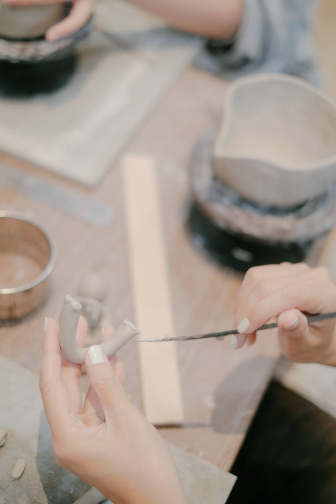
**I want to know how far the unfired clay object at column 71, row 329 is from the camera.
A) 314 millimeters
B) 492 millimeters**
B

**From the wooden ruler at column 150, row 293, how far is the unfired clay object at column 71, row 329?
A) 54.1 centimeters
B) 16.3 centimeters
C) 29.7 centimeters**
B

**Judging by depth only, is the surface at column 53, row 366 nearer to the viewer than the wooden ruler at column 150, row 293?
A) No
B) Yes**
B

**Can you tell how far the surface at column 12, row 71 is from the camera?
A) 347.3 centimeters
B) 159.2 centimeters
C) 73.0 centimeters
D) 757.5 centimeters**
C

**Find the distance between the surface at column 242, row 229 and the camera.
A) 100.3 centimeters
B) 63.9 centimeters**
B

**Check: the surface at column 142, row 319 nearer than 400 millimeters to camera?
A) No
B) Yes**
A

